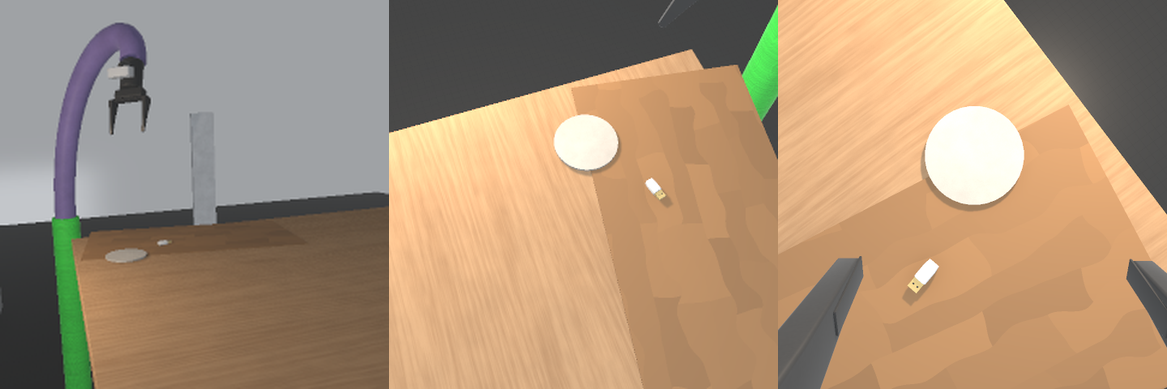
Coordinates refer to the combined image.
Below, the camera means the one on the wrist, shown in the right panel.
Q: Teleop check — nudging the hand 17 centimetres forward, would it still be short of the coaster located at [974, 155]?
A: yes
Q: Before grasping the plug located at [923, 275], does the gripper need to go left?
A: yes
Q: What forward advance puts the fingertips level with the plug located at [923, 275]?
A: The plug located at [923, 275] is 0.247 metres ahead.
